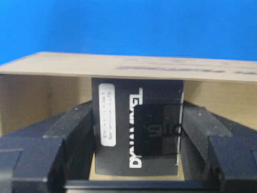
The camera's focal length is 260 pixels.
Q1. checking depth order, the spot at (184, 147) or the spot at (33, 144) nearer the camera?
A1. the spot at (33, 144)

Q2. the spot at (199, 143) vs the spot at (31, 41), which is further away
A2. the spot at (31, 41)

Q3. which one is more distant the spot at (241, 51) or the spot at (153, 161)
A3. the spot at (241, 51)

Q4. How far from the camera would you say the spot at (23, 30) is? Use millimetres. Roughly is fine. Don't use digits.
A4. one hundred eighty millimetres

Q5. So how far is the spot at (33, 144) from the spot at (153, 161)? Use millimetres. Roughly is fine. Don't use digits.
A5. sixty-five millimetres

